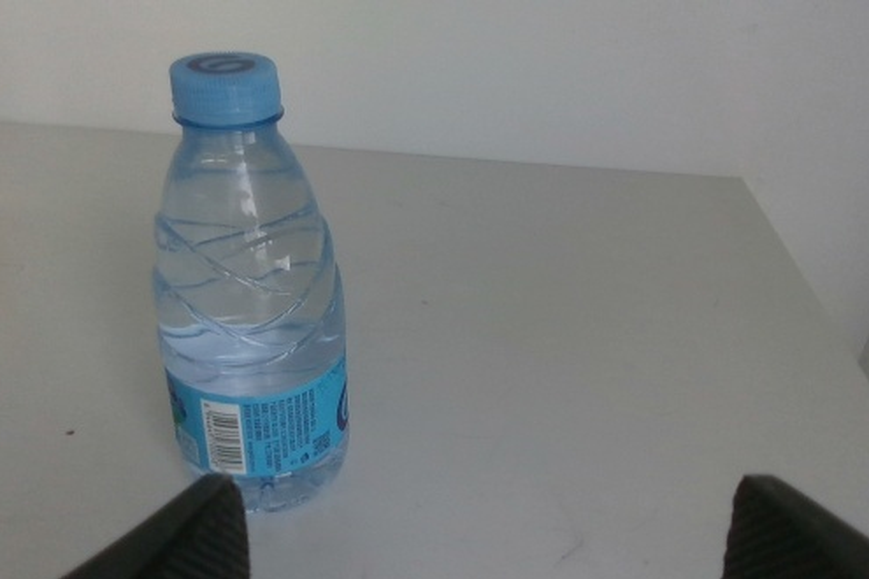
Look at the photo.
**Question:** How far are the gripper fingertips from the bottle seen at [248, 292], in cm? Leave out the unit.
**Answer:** 15.5

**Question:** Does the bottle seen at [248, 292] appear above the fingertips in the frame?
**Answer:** yes

